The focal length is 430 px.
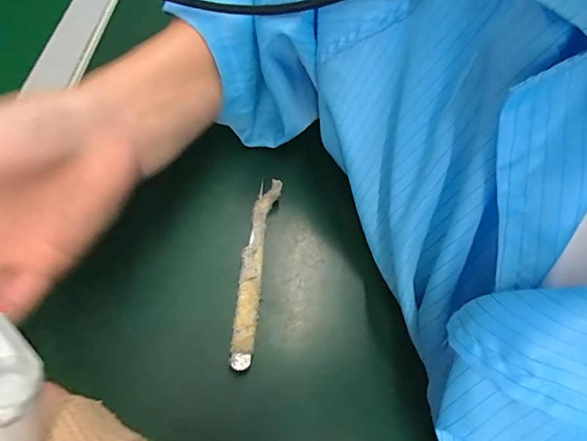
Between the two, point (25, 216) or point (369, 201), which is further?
point (369, 201)

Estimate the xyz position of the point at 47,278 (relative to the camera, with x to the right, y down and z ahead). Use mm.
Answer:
(-118, 28, 208)

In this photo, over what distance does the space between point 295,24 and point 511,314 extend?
0.186 meters

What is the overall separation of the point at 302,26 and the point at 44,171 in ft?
0.505

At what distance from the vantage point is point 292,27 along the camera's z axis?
0.784ft

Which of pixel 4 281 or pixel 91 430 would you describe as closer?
pixel 91 430

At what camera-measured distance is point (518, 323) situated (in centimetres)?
13.8

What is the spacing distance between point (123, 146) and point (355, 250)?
156 millimetres

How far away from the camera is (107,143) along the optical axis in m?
0.203

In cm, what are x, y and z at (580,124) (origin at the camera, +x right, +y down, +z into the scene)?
(9.4, -3.2, 13.8)

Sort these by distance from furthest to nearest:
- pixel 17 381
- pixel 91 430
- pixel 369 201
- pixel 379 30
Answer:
pixel 369 201
pixel 379 30
pixel 91 430
pixel 17 381

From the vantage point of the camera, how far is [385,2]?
0.710 ft

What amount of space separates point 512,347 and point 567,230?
44mm

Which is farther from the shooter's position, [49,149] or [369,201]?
[369,201]

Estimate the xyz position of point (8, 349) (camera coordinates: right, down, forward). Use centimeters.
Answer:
(-7.2, 3.3, 11.1)

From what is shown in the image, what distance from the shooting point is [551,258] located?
14.7cm

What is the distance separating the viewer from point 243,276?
26.0cm

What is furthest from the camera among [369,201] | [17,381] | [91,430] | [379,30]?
[369,201]

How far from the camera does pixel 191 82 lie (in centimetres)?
24.3

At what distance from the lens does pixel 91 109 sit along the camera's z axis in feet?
0.651

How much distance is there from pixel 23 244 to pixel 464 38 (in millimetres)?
223

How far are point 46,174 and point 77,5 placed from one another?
0.961ft

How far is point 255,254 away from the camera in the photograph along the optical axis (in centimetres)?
26.9
